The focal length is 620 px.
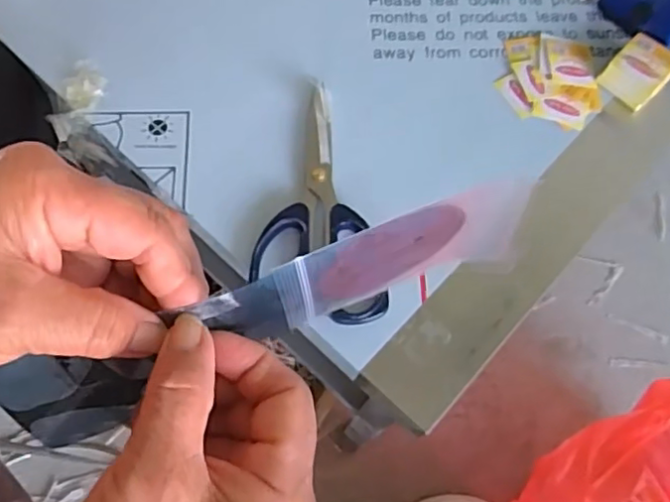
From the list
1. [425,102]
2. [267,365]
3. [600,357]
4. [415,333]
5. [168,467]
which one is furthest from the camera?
[600,357]

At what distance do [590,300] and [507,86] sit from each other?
1.763ft

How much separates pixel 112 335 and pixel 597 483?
52.6cm

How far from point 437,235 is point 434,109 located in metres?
0.259

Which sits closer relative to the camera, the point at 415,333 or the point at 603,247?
the point at 415,333

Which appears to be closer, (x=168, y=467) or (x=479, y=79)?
(x=168, y=467)

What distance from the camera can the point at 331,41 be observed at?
1.654 ft

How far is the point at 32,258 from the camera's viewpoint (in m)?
0.190

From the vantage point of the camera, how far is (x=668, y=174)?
0.977m

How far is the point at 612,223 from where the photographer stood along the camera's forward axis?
96.1 cm

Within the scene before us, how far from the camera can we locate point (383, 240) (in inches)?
9.24

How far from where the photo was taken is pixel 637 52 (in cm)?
49.3

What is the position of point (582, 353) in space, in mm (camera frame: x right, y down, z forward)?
(356, 148, 909)

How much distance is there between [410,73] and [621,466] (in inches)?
16.04

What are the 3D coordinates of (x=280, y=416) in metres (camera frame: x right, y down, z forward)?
(-0.019, 0.058, 0.214)

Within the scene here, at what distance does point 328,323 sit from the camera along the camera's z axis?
410 millimetres

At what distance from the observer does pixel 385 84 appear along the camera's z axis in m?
0.497

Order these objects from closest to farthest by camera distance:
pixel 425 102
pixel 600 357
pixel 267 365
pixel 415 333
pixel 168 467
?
pixel 168 467
pixel 267 365
pixel 415 333
pixel 425 102
pixel 600 357

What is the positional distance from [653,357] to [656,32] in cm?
55.6

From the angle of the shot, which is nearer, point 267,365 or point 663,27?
point 267,365

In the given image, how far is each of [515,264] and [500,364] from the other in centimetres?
49.6

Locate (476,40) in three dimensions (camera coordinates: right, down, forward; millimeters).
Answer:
(118, -175, 519)

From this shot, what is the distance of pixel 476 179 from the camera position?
468 mm
